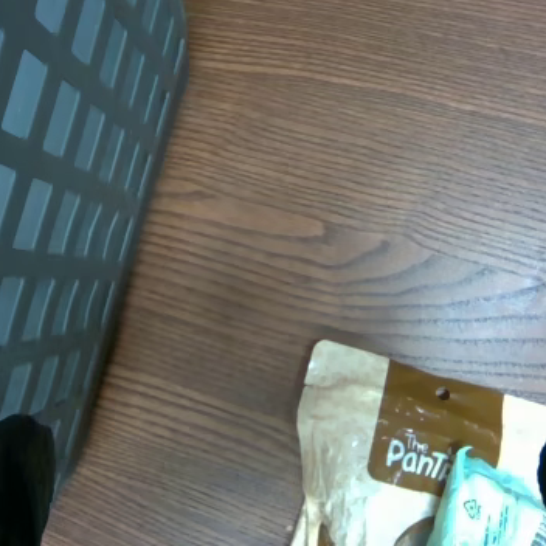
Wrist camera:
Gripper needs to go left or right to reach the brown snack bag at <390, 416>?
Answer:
right
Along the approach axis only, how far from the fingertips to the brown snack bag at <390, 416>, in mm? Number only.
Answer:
138
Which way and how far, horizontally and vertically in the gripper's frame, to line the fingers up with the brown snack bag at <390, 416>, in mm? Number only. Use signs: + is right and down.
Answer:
[54, 119]
